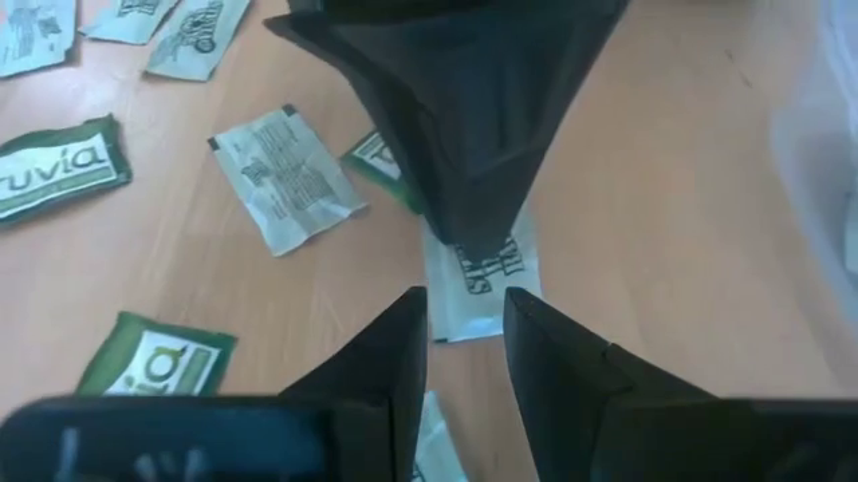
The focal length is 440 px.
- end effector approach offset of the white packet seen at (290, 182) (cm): 5
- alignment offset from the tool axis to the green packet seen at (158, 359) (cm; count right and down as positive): (-9, 2)
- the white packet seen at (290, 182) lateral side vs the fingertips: left
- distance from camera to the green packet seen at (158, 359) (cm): 12
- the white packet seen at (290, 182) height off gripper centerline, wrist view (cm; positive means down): -2
